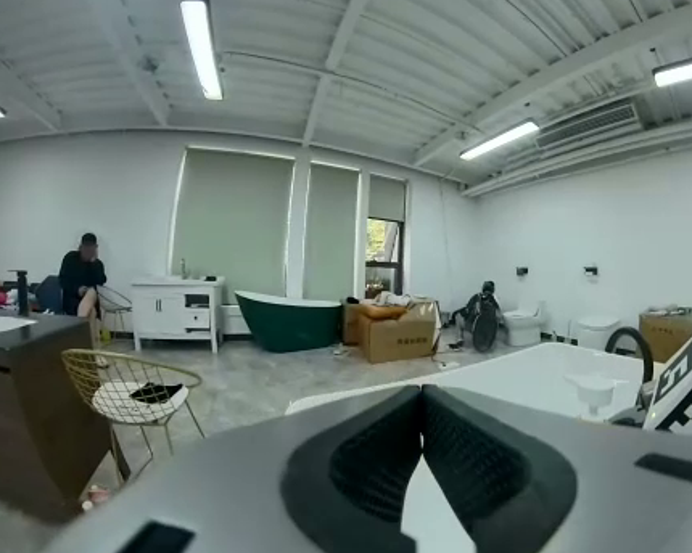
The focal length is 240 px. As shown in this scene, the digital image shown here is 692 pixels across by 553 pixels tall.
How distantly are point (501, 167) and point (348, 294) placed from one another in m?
3.154

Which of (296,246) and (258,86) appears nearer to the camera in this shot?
(258,86)

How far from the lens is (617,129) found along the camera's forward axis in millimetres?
1222

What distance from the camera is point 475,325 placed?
252.6 centimetres

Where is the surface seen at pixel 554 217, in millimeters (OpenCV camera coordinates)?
(2855, -840, 2520)

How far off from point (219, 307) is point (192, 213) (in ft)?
4.208

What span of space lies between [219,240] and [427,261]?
307.8 centimetres

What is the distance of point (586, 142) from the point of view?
1608mm

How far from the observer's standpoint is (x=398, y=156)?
336.1cm

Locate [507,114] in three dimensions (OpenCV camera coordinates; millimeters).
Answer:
(1695, -1848, 1982)

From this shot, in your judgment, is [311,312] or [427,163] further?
[427,163]

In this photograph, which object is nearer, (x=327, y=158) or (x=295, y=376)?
(x=295, y=376)

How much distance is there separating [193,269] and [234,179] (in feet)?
4.193

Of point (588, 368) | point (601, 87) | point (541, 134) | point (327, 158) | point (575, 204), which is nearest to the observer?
point (588, 368)

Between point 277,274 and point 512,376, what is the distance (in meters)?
3.017

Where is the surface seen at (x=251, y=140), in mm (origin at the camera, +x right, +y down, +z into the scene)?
(-1373, -1833, 3150)

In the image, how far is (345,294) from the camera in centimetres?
358.0

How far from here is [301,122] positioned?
9.587 ft

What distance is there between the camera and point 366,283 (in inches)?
151.06

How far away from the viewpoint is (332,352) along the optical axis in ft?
9.073

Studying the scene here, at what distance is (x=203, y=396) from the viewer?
5.727ft

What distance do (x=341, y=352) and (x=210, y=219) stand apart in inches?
94.56

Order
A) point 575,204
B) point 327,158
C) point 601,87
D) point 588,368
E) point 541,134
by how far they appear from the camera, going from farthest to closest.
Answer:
point 327,158 > point 575,204 > point 541,134 > point 601,87 > point 588,368
